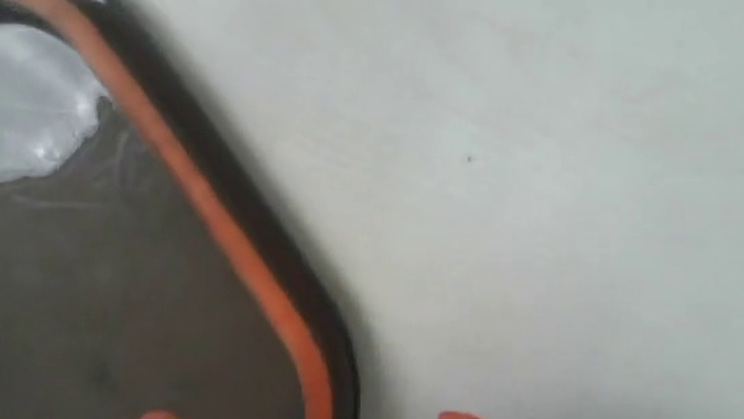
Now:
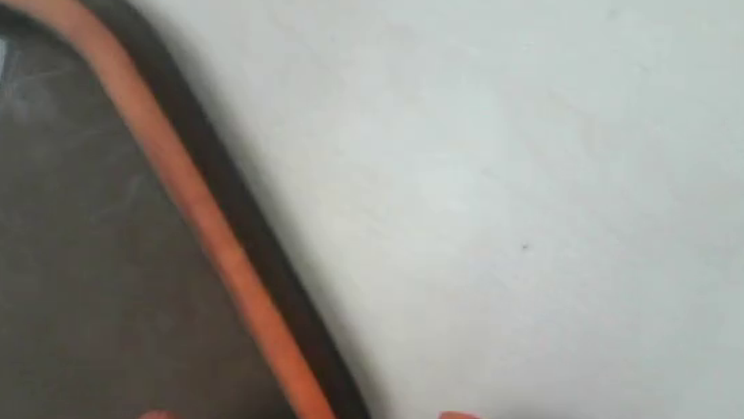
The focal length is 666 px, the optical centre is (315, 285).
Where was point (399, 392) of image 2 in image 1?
[367, 305]
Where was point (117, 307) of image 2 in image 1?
[115, 248]
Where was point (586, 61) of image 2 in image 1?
out of view
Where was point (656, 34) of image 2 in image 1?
out of view
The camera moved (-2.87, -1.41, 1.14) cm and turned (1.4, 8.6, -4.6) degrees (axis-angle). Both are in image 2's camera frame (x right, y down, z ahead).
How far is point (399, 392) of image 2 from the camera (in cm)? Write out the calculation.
In image 1: (367, 305)
Lens distortion: small
With the camera's turn undone = (367, 305) rotated by (-1.4, -8.6, 4.6) degrees = (265, 321)
Disparity in x = 265 - 399 = -134 px
Pixels from centre = 265 - 315 = -50 px
Depth = (focal length * move right - pixels from centre * move ahead) / disparity = (666 * (-2.87) - (-50) * 1.14) / (-134) = (-1911.42 - (-57)) / (-134) = -1854.42 / (-134) = 13.8 cm
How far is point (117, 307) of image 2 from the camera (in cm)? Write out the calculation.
In image 1: (115, 248)
Lens distortion: small
With the camera's turn undone = (115, 248) rotated by (-1.4, -8.6, 4.6) degrees = (4, 242)
Disparity in x = 4 - 117 = -113 px
Pixels from centre = 4 - 315 = -311 px
Depth = (focal length * move right - pixels from centre * move ahead) / disparity = (666 * (-2.87) - (-311) * 1.14) / (-113) = (-1911.42 - (-354.54)) / (-113) = -1556.88 / (-113) = 13.8 cm
